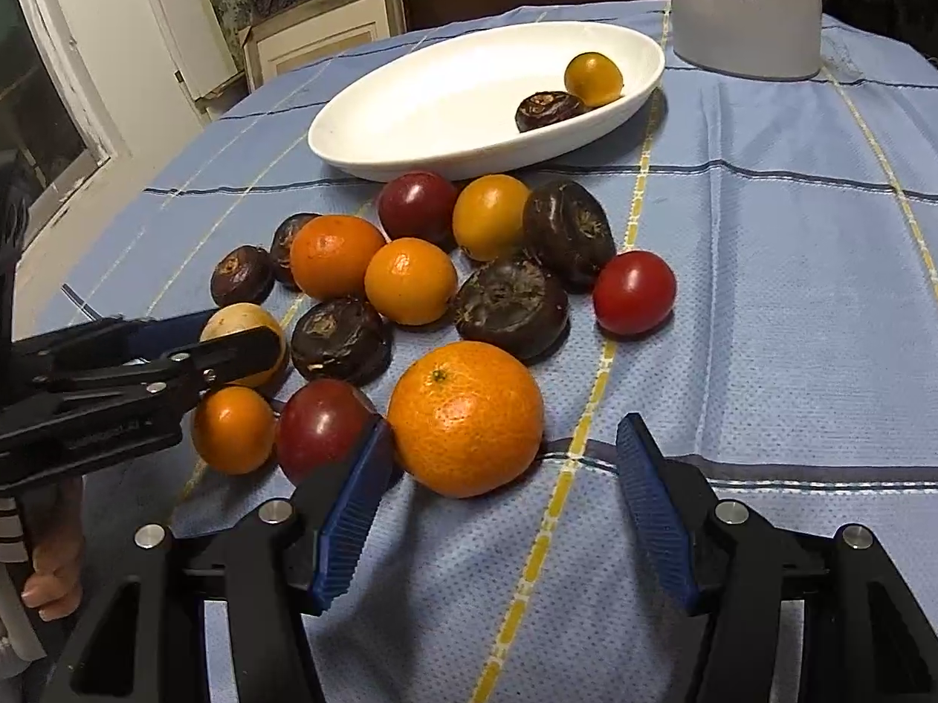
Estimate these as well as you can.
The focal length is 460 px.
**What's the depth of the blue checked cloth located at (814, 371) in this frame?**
13.4 cm

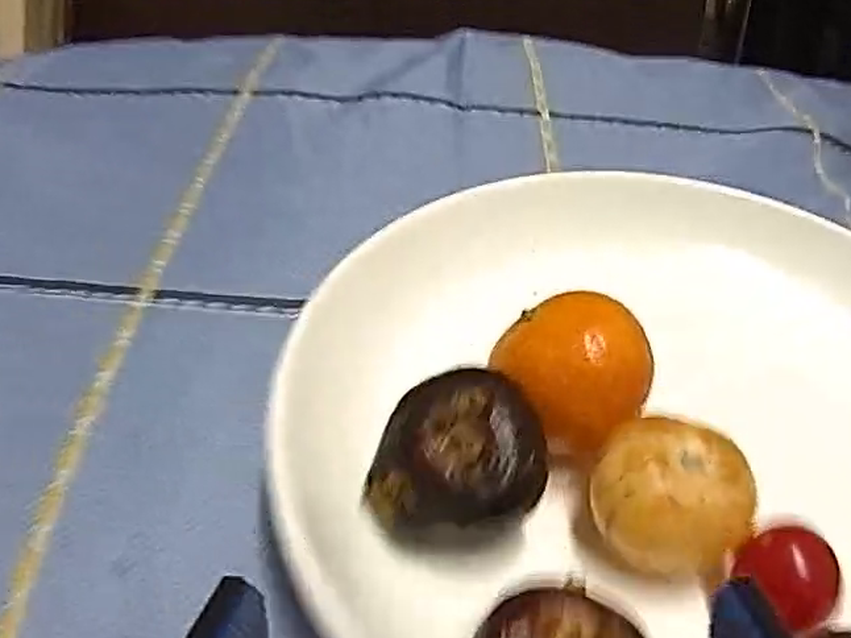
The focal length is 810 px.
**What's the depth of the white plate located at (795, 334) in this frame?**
28.9 cm

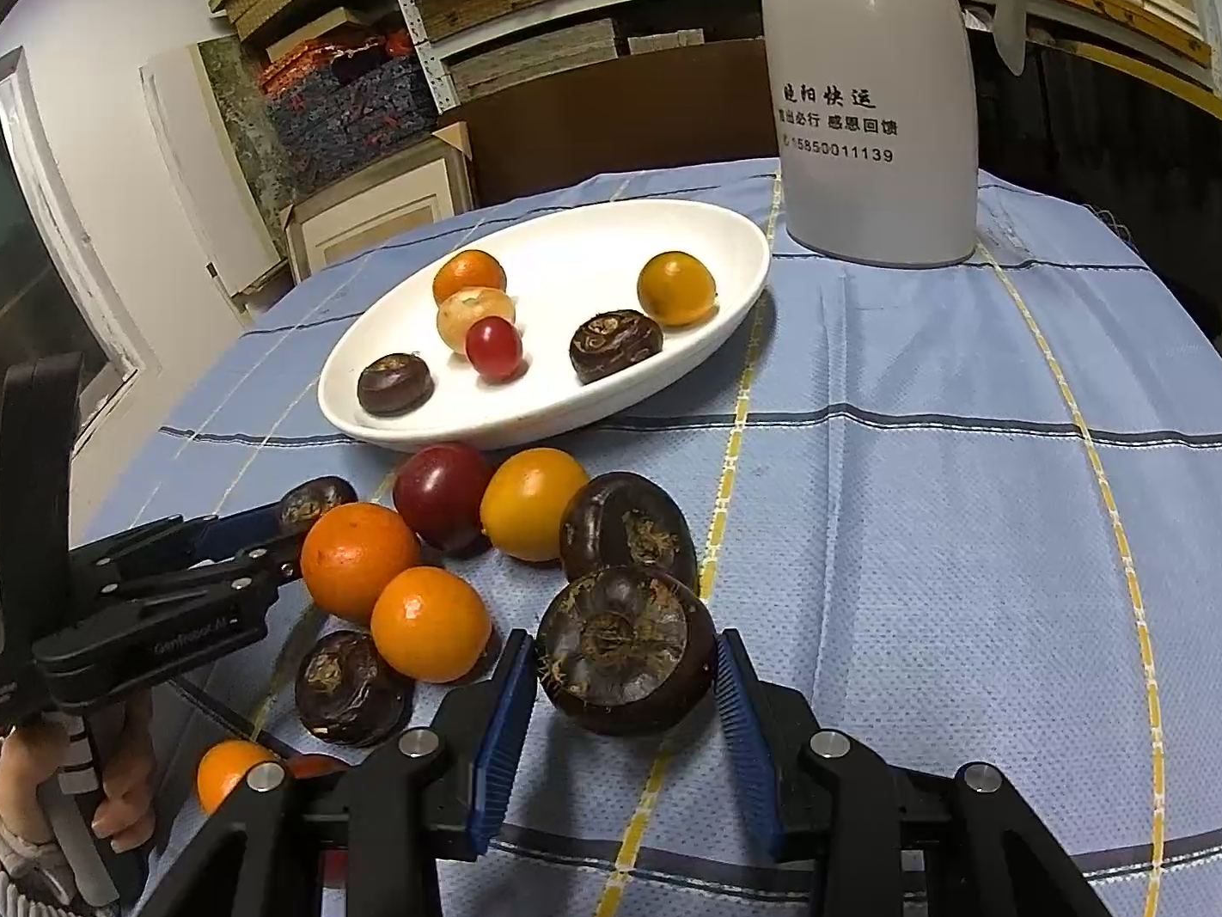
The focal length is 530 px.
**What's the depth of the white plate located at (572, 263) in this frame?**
33.6 cm

